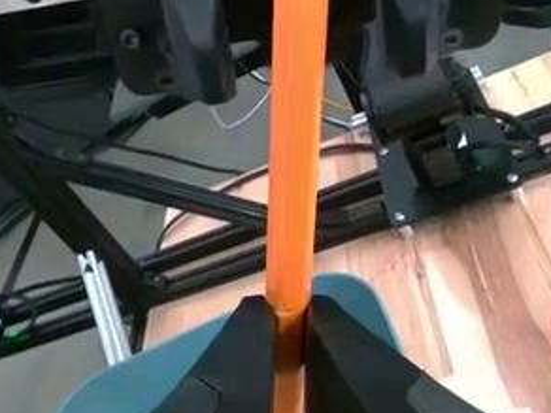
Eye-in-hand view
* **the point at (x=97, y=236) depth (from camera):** 64.4 centimetres.
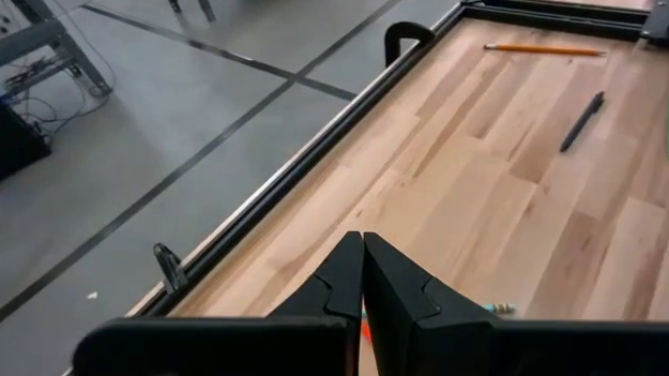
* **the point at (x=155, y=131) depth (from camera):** 231.8 centimetres.
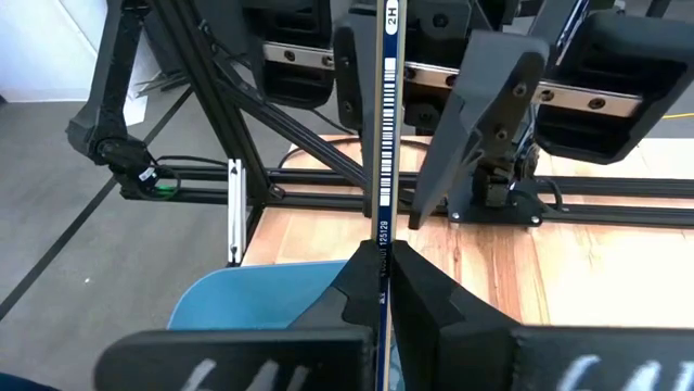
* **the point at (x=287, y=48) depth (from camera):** 17.0 centimetres.
